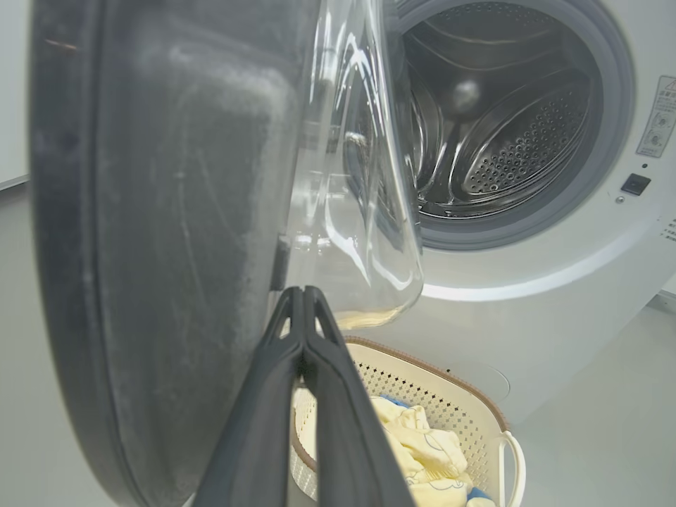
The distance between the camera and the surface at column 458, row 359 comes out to 60 cm.
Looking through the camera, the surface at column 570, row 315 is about 50 cm away.
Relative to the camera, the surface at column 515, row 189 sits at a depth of 46 cm.
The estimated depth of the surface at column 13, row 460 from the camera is 42 cm.
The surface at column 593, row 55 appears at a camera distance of 35 cm.
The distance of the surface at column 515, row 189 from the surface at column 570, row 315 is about 19 cm.
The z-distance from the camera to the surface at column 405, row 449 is 47 cm.
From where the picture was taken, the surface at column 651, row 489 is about 63 cm away.
